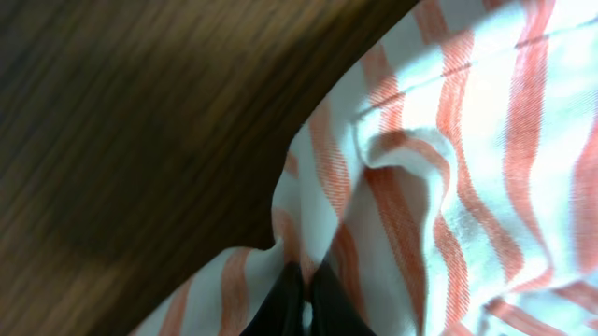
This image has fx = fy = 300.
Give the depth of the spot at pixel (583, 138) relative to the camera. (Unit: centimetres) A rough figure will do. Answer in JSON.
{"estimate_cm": 12}
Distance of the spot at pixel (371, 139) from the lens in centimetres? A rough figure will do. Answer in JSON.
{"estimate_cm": 10}
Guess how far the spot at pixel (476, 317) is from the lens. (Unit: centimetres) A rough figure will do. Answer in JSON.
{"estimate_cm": 12}
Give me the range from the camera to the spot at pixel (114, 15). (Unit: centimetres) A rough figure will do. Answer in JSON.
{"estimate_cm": 11}
